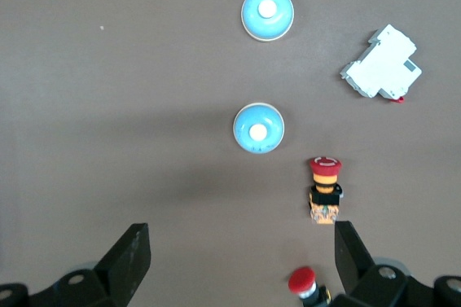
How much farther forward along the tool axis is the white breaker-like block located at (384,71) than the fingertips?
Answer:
20cm
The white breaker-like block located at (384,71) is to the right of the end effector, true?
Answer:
yes
